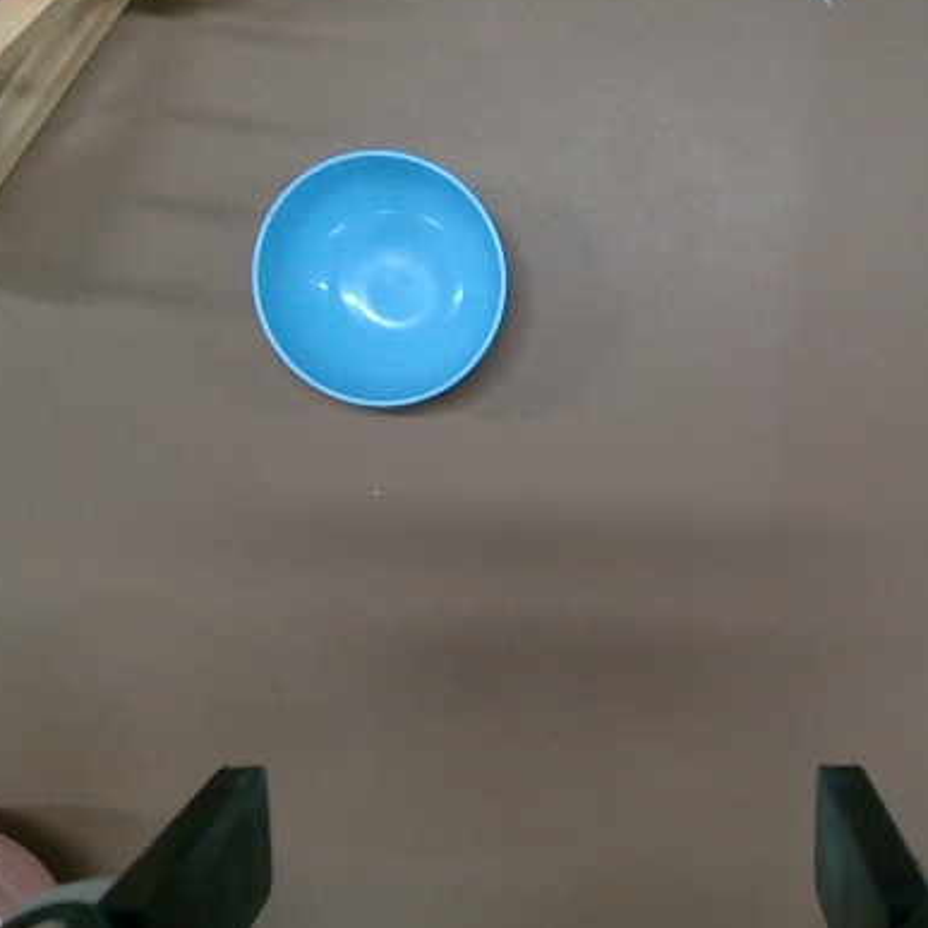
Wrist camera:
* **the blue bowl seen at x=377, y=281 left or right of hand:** Left
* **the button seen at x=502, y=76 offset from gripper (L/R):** Can't see any button
